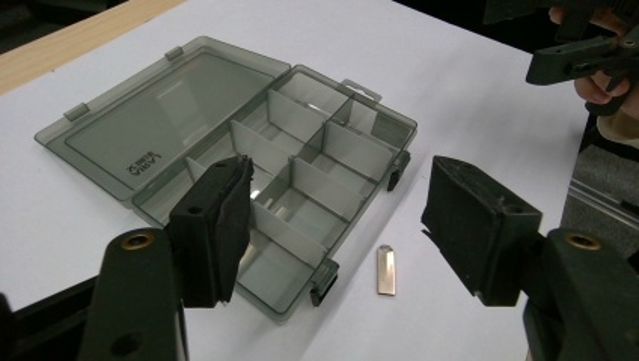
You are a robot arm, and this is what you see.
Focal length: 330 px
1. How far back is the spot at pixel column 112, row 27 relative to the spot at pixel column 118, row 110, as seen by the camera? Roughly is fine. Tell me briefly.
Roughly 0.10 m.
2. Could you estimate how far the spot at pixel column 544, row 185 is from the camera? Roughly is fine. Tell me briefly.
Roughly 0.31 m from the viewpoint.
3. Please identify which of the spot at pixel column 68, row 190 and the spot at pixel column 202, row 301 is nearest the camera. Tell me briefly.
Looks like the spot at pixel column 202, row 301.
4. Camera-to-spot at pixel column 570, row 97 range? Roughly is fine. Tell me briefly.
Approximately 0.40 m.
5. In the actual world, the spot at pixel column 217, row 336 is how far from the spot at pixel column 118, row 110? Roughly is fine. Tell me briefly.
The distance is about 0.23 m.
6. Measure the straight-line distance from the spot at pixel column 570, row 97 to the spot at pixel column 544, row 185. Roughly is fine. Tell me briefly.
Roughly 0.16 m in a straight line.
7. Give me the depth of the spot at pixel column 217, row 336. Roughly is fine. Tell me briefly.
Roughly 0.21 m.
